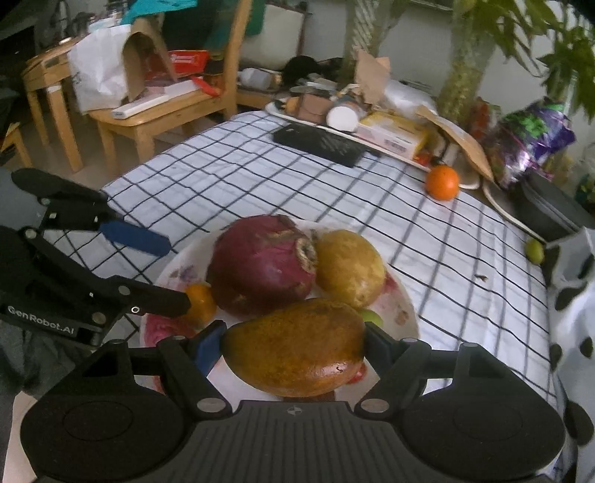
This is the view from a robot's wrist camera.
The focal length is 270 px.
Q1. am i right that the mango at [298, 347] is further from camera than the checked cloth at [260, 178]
Yes or no?
A1. No

Q2. how far is it the checked cloth at [260, 178] to the mango at [298, 347]
[millimetres] Leave out the unit.
A2. 281

Q3. The dragon fruit at [264, 263] — depth, in millimetres? Leave out the unit.
A3. 166

Q4. Let me know the depth of the plate at [404, 297]. [millimetres] Leave out the unit.
A4. 206

Q5. Is it the case that the pear at [350, 271] lies farther from the camera than the spot at pixel [131, 130]? Yes or no?
A5. No

Q6. 680 mm: is the spot at pixel [207, 137] farther than that from the camera? Yes or no?
A6. No

Q7. From where the camera sits, does the spot at pixel [291, 345] lie nearer than the spot at pixel [86, 200]? Yes or no?
A7. Yes

Q8. depth of the spot at pixel [453, 148]
[millimetres] Leave out the unit.
A8. 399

